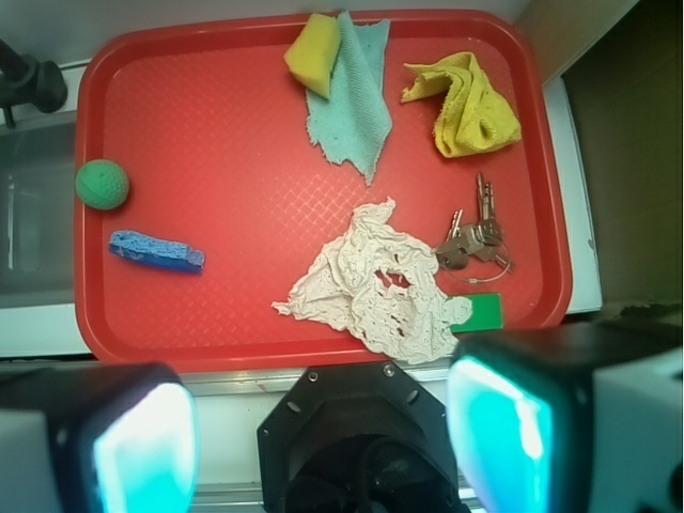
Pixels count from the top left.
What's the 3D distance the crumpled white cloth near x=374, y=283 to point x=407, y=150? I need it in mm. 117
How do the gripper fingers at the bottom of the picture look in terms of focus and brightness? Blurry, with bright cyan glare
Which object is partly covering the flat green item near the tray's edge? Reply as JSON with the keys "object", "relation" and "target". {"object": "crumpled white cloth", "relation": "on", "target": "flat green item"}
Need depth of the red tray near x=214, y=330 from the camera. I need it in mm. 283
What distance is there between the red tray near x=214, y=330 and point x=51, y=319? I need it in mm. 146
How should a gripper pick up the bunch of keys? Grip one of the keys or the ring firmly and lift slowly so the bunch doesn't snag on the nearby cloth.
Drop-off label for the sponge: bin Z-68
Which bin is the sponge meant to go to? Bin Z-68
